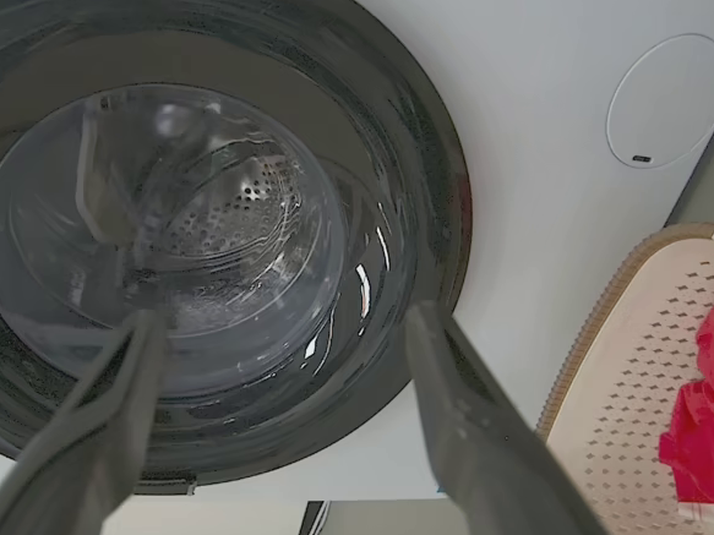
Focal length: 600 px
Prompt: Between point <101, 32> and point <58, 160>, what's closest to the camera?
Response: point <101, 32>

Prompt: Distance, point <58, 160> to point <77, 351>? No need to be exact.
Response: 19 centimetres

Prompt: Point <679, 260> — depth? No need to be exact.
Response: 48 centimetres

